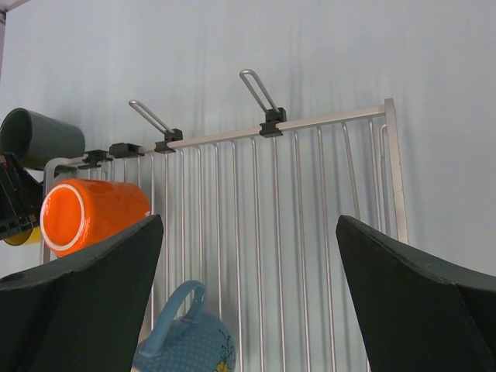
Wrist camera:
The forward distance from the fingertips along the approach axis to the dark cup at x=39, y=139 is 248 mm.
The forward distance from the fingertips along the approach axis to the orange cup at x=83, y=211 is 91 mm.
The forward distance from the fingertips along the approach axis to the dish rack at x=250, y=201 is 134 mm.
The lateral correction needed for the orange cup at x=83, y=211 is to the left.
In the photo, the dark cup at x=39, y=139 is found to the left of the gripper.
